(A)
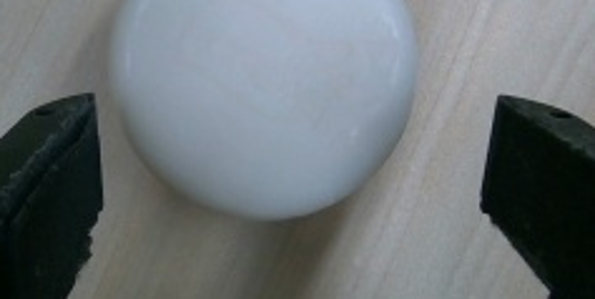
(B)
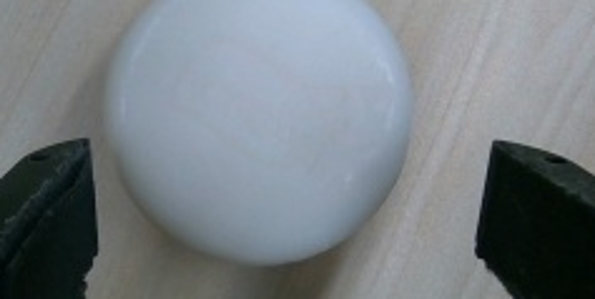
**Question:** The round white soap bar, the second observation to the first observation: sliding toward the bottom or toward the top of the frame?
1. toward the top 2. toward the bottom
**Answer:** 1

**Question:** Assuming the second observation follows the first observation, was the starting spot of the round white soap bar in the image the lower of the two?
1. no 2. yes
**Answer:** 1

